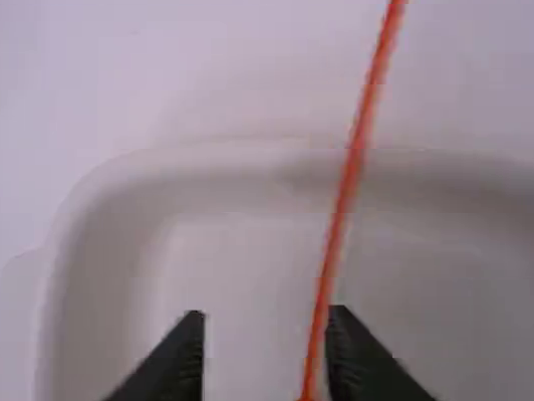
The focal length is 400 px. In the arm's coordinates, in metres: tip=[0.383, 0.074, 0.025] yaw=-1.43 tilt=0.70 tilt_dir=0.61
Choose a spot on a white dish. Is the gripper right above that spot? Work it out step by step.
White dish: at (463, 268)
Where the gripper would land: (323, 300)
Gap right in the image ≈ 0.048 m
Gap up in the image ≈ 0.011 m
Image right, in the arm's axes = (cos(yaw), sin(yaw)) = (cos(-1.43), sin(-1.43)) = (0.140, -0.990)
Image up, in the arm's axes = (-sin(yaw), cos(yaw)) = (0.990, 0.140)
Move = gap right × image right + gap up × image up = 0.048 × (0.140, -0.990) + 0.011 × (0.990, 0.140) = (0.018, -0.046) m
Goal = tip + move = (0.383, 0.074) + (0.018, -0.046) = (0.401, 0.028) m
Length of the move = √(0.018² + (-0.046)²) = 0.049 m
Lined up (within 0.02 m)? 0.049 ≥ 0.02, so no
